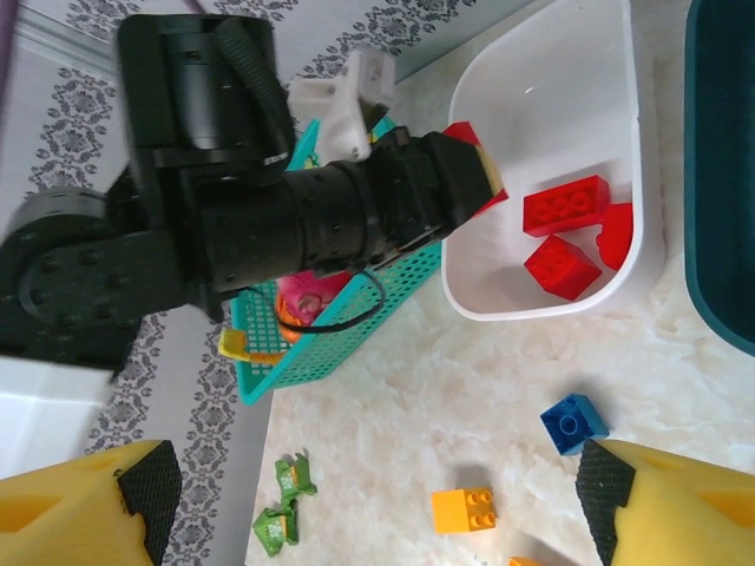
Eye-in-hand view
> Discarding the one that sits lower in the picture, which of the blue lego at [572, 421] or the red lego at [559, 265] is kept?
The red lego
> Cropping slivers off the image's lower edge, which object is lost sooner, the red lego at [559, 265] or the blue lego at [572, 421]?
The blue lego
> Of the right or left border of the picture, which does the red lego at [559, 265] sit away from?
Left
> Sweeping sideways from the photo's centre, which direction gets you to the red lego at [559, 265] before you hit the edge, left or right?
Right
